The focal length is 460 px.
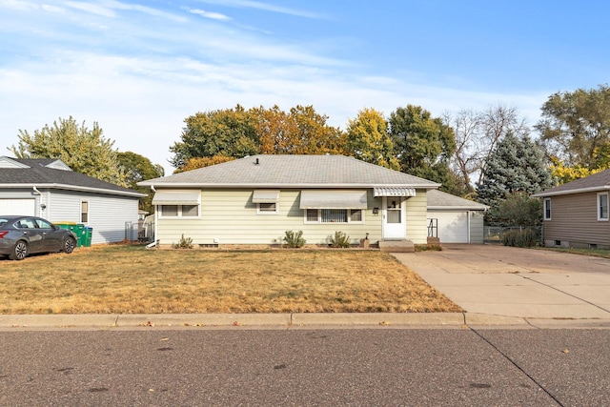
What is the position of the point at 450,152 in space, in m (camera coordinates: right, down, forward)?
(14.45, -5.12, 45.81)

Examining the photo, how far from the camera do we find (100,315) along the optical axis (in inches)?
267

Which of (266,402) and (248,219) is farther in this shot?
(248,219)

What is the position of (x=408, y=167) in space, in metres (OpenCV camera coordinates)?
(9.94, -3.48, 44.28)

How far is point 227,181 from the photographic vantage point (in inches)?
770

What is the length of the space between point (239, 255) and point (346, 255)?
12.0ft

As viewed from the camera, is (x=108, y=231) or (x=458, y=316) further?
(x=108, y=231)

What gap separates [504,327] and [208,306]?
14.5ft

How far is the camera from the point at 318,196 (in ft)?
63.4

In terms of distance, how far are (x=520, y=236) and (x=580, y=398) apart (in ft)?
72.8

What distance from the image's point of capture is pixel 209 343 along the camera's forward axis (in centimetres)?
562

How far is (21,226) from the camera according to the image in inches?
591

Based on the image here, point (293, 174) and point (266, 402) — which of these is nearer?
point (266, 402)

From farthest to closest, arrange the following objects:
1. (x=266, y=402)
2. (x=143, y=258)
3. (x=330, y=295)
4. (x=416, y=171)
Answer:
1. (x=416, y=171)
2. (x=143, y=258)
3. (x=330, y=295)
4. (x=266, y=402)

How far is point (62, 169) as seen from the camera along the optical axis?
2680cm

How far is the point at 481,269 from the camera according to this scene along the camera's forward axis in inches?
481

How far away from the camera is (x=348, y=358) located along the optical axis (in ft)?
16.5

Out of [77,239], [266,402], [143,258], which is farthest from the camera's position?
[77,239]

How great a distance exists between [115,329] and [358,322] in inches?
134

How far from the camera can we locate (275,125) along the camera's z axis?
148 feet

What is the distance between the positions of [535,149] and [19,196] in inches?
1317

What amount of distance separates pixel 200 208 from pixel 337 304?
1336cm

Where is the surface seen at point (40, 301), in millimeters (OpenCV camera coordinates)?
(-4362, 1619, 7598)
